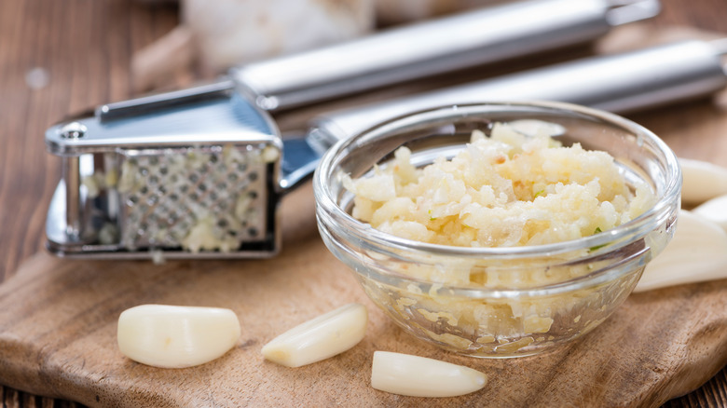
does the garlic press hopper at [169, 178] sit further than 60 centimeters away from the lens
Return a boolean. False
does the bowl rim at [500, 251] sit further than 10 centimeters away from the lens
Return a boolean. True
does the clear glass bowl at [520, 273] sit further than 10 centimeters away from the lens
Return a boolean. True
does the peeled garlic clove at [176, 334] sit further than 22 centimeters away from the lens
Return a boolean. True
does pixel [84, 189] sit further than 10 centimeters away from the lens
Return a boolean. True
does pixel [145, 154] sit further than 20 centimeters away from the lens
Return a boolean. True
